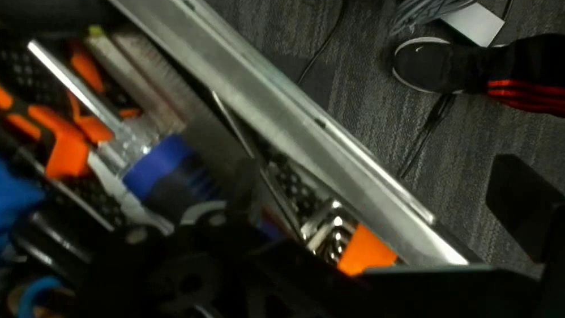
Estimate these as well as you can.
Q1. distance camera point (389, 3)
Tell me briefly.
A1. The depth is 97.9 centimetres.

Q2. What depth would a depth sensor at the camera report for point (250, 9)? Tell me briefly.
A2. It's roughly 102.9 centimetres from the lens.

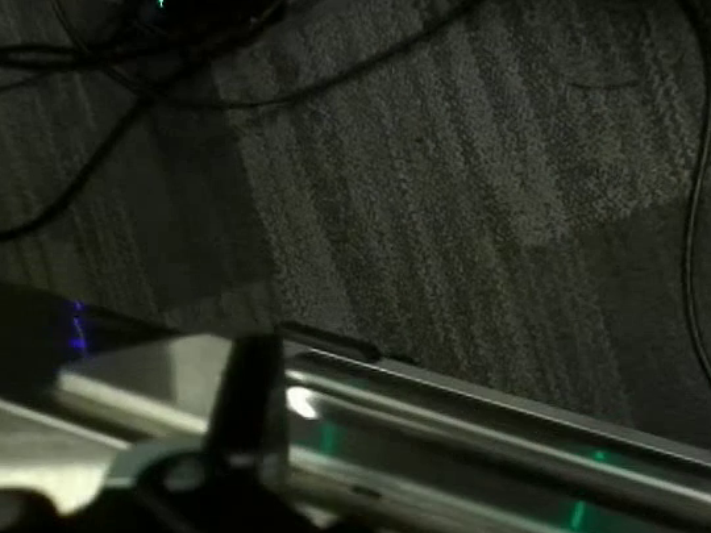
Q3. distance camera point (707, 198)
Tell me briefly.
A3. The depth is 96.6 centimetres.

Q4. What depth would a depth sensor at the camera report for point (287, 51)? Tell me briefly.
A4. It's roughly 113.3 centimetres from the lens.

